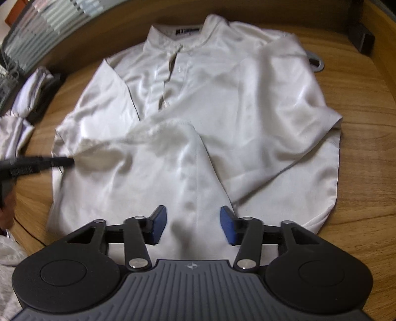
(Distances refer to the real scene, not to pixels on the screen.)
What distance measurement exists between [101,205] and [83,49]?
0.522 meters

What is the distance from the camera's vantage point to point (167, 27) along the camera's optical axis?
35.6 centimetres

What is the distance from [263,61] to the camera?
0.769 feet

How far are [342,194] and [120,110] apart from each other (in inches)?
13.78

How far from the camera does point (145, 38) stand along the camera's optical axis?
1.294ft

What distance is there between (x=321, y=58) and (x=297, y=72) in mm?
96

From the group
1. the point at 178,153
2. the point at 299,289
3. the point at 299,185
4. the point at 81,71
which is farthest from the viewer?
the point at 81,71

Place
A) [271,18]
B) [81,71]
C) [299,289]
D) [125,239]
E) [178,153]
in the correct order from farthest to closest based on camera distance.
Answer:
1. [81,71]
2. [271,18]
3. [178,153]
4. [125,239]
5. [299,289]

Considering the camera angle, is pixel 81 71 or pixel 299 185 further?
pixel 81 71

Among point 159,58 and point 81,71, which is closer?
point 159,58

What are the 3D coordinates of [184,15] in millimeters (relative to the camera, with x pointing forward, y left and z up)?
(330, 19, 356)

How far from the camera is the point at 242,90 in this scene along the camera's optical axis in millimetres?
233

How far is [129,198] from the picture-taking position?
0.715ft

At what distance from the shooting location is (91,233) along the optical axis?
0.077 m

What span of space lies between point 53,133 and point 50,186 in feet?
0.543

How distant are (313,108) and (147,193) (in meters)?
0.217

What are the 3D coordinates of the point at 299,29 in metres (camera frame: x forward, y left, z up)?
(0.262, -0.229, 0.290)

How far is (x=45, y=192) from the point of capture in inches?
12.38

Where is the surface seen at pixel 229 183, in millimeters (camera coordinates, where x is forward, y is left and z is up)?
(189, -39, -18)

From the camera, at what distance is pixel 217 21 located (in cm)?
28.4

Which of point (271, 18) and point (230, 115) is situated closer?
point (230, 115)

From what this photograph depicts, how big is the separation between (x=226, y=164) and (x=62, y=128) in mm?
352

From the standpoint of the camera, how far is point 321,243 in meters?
0.060
